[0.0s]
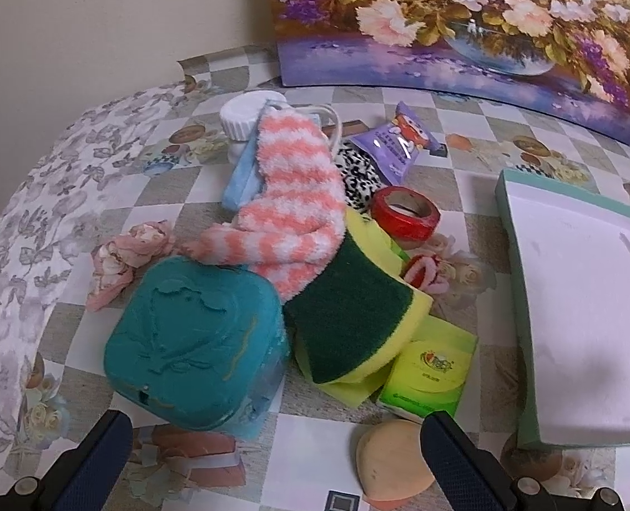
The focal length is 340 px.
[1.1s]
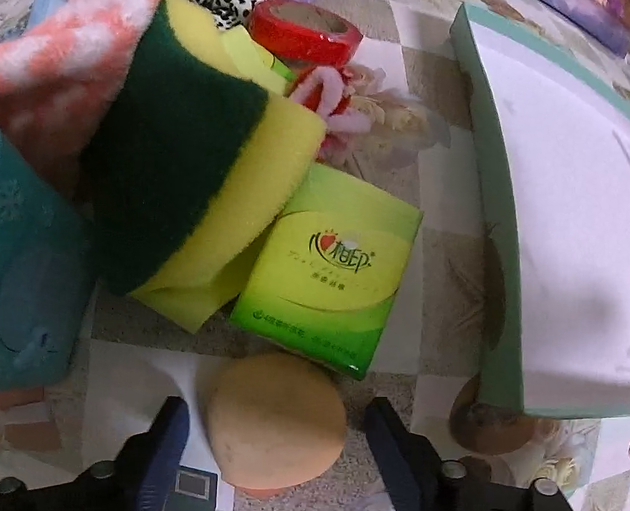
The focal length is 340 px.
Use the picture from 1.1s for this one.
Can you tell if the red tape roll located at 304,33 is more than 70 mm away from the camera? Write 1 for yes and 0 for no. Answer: 1
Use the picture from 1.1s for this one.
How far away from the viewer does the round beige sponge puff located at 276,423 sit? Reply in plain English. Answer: The round beige sponge puff located at 276,423 sits 98 mm from the camera.
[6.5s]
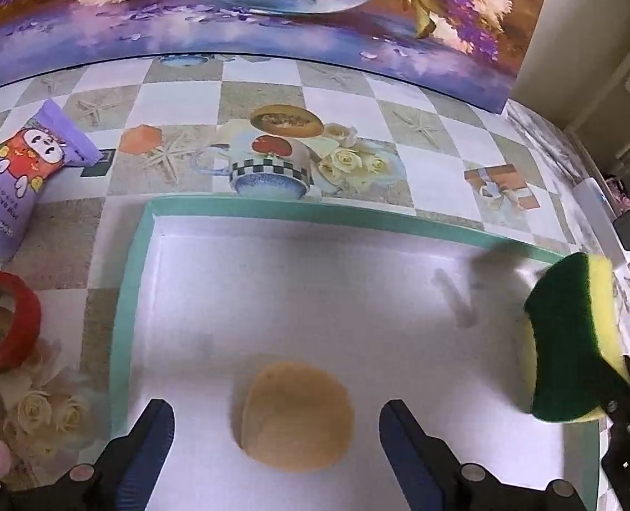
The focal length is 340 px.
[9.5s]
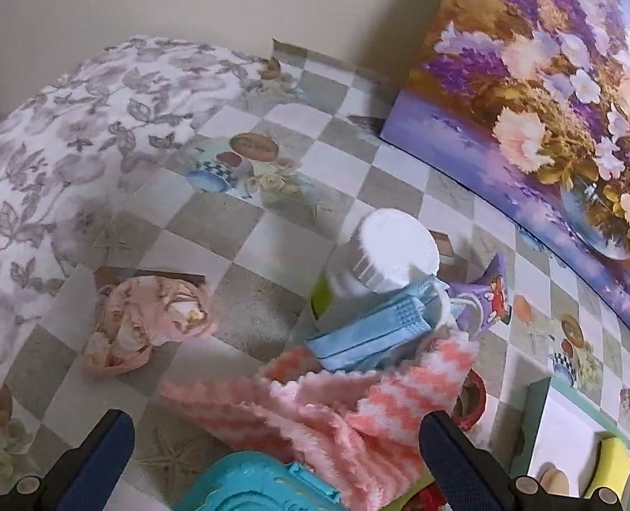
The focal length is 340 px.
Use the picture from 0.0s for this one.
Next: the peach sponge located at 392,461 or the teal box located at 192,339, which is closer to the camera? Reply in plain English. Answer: Depth-wise, of the peach sponge located at 392,461 and the teal box located at 192,339, the nearer is the teal box.
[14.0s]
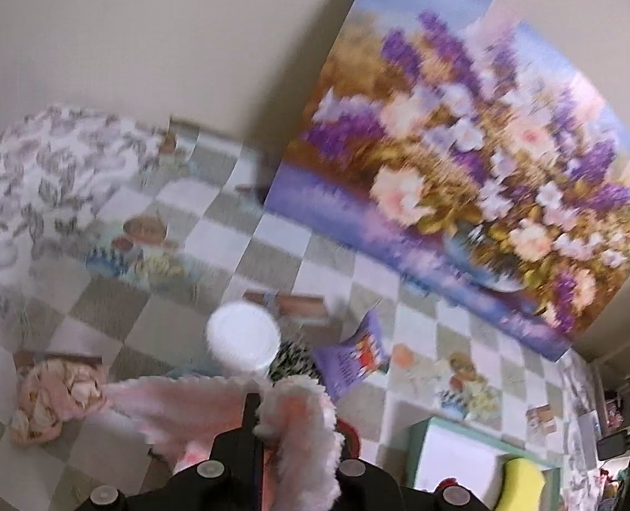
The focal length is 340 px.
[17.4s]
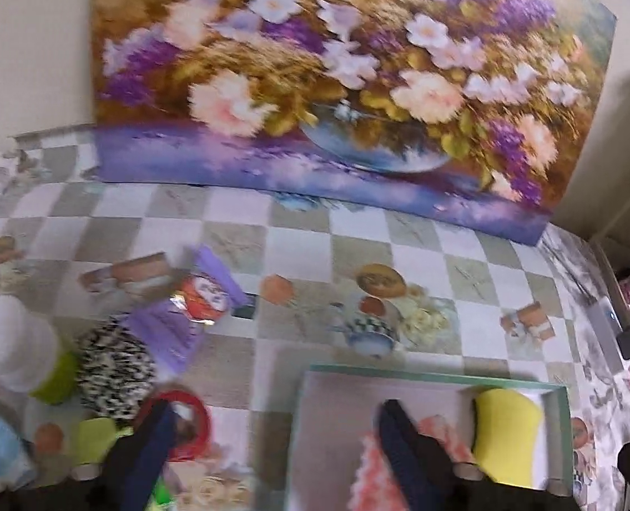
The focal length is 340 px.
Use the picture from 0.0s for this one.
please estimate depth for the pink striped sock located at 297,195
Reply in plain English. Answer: The estimated depth of the pink striped sock located at 297,195 from the camera is 196 mm.
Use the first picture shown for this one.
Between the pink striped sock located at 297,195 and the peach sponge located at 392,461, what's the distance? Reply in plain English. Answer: The peach sponge located at 392,461 lies at a distance from the pink striped sock located at 297,195 of about 162 mm.
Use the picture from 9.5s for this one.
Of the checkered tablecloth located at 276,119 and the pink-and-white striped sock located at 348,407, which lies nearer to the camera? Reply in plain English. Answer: Of the checkered tablecloth located at 276,119 and the pink-and-white striped sock located at 348,407, the lower depth value goes to the pink-and-white striped sock.
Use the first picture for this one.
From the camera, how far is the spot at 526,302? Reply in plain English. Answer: The distance between the lens and the spot at 526,302 is 196 mm.
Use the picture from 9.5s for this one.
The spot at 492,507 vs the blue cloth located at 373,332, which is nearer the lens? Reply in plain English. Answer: Between the spot at 492,507 and the blue cloth located at 373,332, the one closer to the camera is the spot at 492,507.
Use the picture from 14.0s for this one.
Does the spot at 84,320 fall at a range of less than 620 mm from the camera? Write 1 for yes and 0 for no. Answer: 1
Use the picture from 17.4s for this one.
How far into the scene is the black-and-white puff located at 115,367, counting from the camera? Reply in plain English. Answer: In camera coordinates, the black-and-white puff located at 115,367 has a depth of 206 mm.
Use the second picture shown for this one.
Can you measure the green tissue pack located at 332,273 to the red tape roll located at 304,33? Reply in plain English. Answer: The real-world distance between the green tissue pack located at 332,273 and the red tape roll located at 304,33 is approximately 114 mm.
